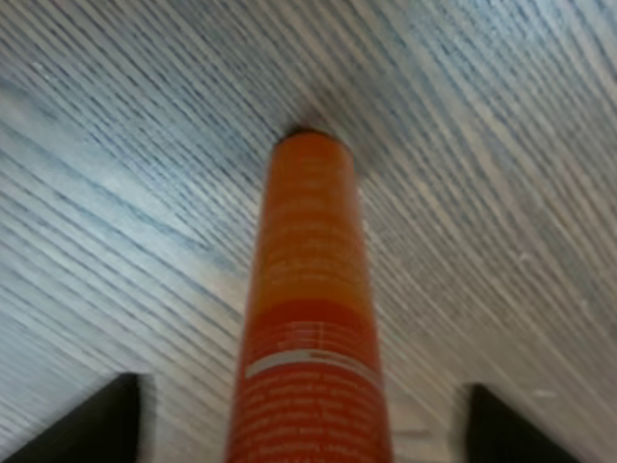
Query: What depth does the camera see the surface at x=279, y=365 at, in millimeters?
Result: 92 mm.
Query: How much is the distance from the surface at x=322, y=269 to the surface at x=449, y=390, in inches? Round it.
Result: 5 in.
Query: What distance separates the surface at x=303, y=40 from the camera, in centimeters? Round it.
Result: 15 cm.
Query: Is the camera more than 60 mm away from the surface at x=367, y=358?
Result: Yep.
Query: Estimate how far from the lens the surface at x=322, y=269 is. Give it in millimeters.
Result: 111 mm.
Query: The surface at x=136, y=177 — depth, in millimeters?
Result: 171 mm.
